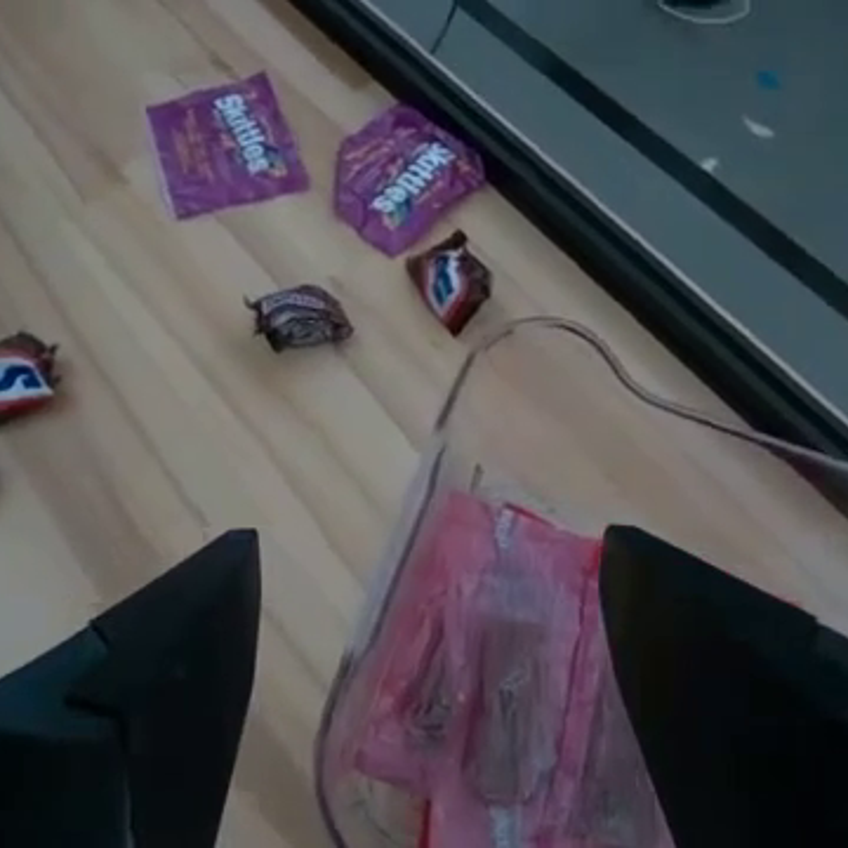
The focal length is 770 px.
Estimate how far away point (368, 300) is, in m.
0.37
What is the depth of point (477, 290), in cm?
35.1
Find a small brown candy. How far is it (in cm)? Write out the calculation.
Position in the image: (300, 314)
Opposite edges: (294, 289), (304, 344)
Span in pixels = √((304 − 294)² + (344 − 289)²) = 56 px
Physical span ≈ 2.5 cm
Depth = focal length × physical span ÷ span in pixels = 770 × 2.5 ÷ 56 = 34.4 cm
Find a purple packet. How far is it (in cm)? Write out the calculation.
Position in the image: (222, 133)
Opposite edges: (162, 166), (291, 129)
Span in pixels = √((291 − 162)² + (166 − 129)²) = 134 px
Physical span ≈ 7.2 cm
Depth = focal length × physical span ÷ span in pixels = 770 × 7.2 ÷ 134 = 41.4 cm
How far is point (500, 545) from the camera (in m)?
0.30
